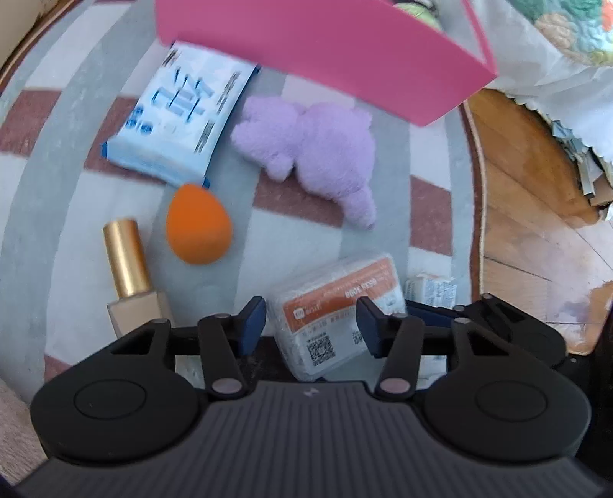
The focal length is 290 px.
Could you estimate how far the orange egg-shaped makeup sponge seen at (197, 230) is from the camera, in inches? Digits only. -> 6.0
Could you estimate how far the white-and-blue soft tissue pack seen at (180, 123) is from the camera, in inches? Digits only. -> 6.5
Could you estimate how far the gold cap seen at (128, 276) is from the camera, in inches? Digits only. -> 5.3
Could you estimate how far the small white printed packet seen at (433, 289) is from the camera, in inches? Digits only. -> 8.1
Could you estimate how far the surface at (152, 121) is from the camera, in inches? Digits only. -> 6.2
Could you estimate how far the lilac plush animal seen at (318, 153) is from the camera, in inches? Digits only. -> 7.2
